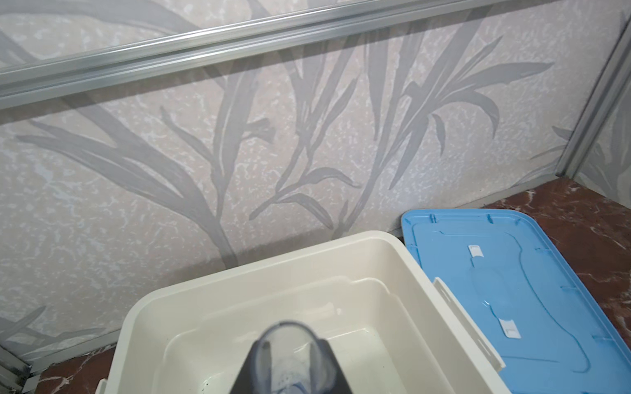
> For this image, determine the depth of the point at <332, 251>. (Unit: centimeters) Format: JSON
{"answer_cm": 34.6}
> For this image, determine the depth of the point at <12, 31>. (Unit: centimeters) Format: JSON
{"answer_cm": 24.7}
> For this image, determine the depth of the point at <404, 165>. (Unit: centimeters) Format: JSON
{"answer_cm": 54.8}
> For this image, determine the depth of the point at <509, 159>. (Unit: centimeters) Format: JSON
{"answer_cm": 65.8}
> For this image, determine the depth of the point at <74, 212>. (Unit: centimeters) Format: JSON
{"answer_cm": 35.3}
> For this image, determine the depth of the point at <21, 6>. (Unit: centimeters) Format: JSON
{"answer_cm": 24.2}
